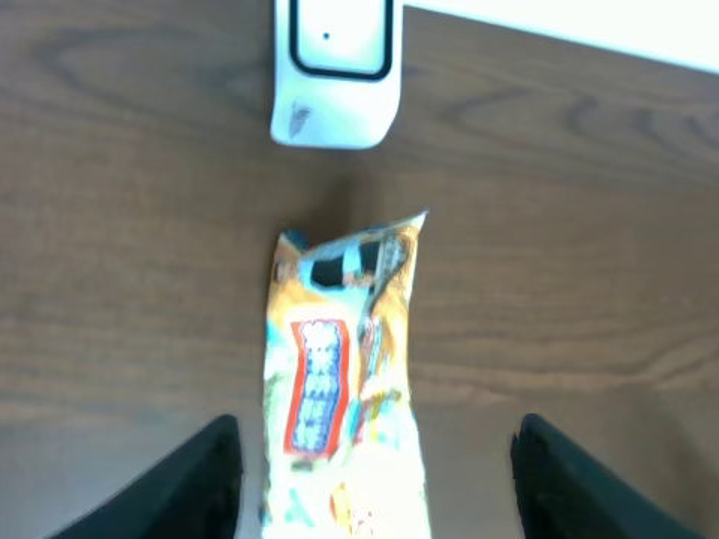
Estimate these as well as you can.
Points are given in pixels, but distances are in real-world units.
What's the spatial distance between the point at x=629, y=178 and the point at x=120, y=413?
About 48.8 cm.
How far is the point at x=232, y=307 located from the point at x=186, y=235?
About 5.9 cm.
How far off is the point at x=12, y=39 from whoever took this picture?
About 33.1 cm.
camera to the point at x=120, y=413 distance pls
About 30.8 cm.
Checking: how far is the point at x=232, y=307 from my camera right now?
About 34.0 cm.
